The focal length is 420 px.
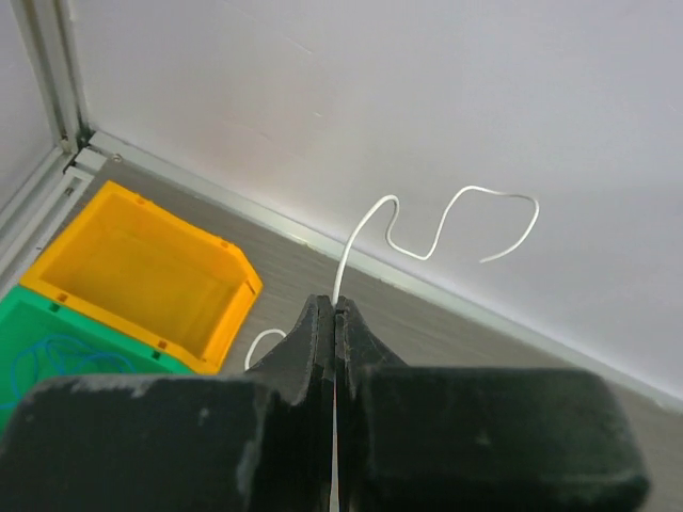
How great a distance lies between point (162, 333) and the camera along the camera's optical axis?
43.2 cm

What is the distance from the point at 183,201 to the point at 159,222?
0.100 meters

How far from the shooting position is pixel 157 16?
35.1cm

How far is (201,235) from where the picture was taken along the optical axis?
0.410 m

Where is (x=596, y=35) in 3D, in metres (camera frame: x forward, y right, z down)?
(0.277, 0.170, -0.149)

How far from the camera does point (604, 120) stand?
0.327 meters

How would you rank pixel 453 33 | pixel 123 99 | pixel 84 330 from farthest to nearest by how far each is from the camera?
pixel 123 99, pixel 84 330, pixel 453 33

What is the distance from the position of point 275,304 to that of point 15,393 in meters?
0.255

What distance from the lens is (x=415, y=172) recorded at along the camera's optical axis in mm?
431

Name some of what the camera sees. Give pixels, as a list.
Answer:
- thin white cable [439, 230]

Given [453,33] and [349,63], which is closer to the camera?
[453,33]

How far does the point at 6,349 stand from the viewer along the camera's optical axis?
0.342 metres

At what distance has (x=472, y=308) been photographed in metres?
0.622

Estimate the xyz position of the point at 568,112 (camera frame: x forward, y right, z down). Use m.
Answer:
(0.329, 0.179, -0.116)

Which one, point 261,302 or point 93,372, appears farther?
point 261,302

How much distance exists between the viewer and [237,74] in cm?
38.2

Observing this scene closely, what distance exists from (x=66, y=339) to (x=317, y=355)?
1.246ft

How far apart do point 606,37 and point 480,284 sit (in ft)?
1.185
